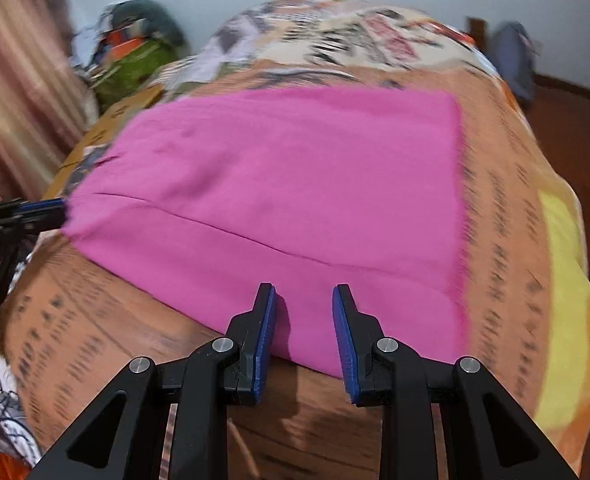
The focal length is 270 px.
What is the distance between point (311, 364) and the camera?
108 mm

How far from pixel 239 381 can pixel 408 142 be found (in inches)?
7.90

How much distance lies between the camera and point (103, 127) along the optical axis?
724mm

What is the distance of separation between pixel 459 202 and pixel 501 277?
6.0cm

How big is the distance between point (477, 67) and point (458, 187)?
0.881 feet

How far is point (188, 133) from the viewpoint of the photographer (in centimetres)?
21.9

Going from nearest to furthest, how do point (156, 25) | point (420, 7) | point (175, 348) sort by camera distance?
point (175, 348), point (420, 7), point (156, 25)

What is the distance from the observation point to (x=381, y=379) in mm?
67

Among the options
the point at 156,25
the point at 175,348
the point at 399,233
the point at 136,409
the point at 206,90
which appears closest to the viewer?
the point at 136,409

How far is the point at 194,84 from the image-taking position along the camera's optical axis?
1.709ft

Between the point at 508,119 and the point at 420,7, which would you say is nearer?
the point at 508,119

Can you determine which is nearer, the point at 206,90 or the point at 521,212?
the point at 521,212

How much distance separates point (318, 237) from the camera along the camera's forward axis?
0.150 m

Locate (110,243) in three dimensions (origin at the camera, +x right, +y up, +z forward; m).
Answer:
(-0.127, -0.004, 0.159)

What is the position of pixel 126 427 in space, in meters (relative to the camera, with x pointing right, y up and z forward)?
(-0.040, -0.045, 0.044)

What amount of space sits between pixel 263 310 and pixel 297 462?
6.8 centimetres

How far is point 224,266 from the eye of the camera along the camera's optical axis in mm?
142

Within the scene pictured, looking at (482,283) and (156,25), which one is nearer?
(482,283)

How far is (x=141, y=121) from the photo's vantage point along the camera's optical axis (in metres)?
0.252

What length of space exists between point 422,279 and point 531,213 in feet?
0.385

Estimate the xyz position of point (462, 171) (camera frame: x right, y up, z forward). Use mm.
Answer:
(132, 52, 183)

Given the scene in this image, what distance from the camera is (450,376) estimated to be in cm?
6.5

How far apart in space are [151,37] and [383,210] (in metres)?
1.908
